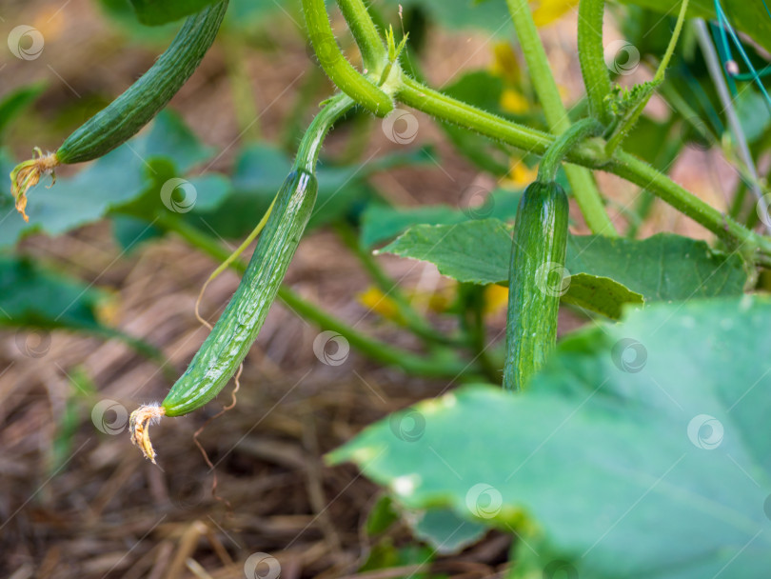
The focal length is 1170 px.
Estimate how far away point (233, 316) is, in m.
0.419
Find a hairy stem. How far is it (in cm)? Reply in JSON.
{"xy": [565, 147], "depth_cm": 45.0}
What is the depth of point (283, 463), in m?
0.760
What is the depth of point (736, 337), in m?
0.326
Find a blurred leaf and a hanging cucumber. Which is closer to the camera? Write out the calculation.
Blurred leaf: pixel (583, 256), depth: about 51.4 cm
Hanging cucumber: pixel (250, 287), depth: about 42.7 cm
Depths: 42.7 < 51.4
Answer: hanging cucumber
